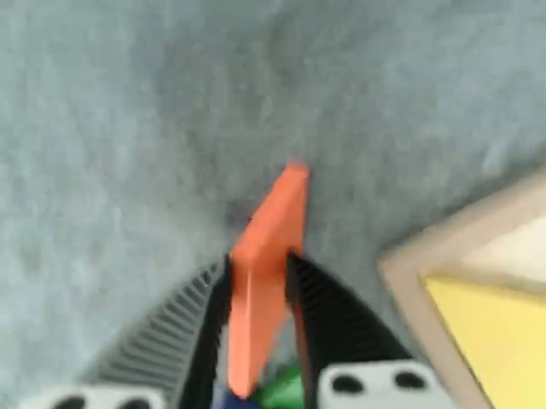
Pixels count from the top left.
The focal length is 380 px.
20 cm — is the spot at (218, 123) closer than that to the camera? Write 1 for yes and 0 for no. 1
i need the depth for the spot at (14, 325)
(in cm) approx. 14.0 cm
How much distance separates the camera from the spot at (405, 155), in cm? approx. 11.8 cm
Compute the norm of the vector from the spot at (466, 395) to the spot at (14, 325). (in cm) approx. 16.7 cm
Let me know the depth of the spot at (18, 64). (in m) approx. 0.109 m
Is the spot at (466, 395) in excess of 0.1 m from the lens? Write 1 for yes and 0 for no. 1
